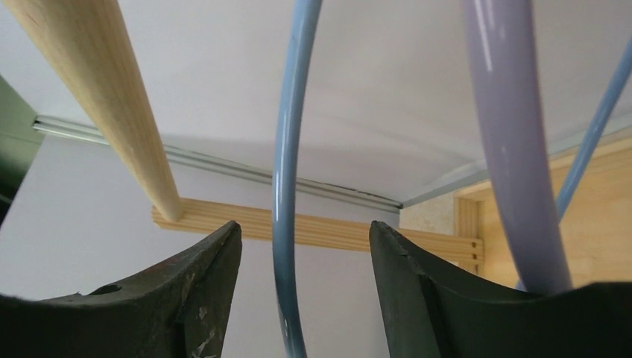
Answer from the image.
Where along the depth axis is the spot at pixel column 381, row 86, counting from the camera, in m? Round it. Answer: 0.50
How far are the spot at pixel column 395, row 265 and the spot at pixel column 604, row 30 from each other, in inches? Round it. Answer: 17
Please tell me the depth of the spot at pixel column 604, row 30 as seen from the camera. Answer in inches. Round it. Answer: 14
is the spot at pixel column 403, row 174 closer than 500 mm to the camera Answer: no
